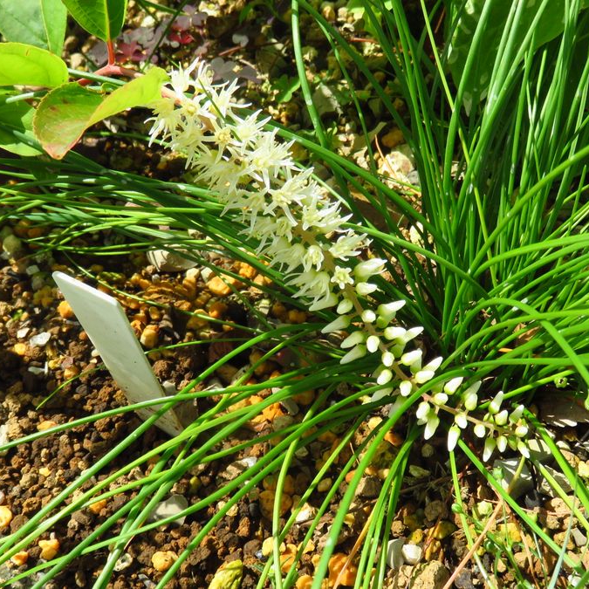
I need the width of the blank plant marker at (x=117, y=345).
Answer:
around 0.6 inches
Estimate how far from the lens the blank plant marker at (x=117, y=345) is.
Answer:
around 14.1 inches
